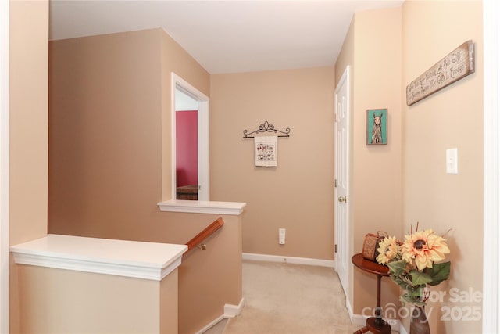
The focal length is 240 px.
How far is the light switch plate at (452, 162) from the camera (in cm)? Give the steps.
Edges: (452, 148), (451, 174)
Real size ≈ 12.8 cm
Size in the image = √((452 − 451)² + (174 − 148)²) = 26 px
Distance = focal length × real size ÷ size in the image = 240 × 12.8 ÷ 26 = 118.2 cm
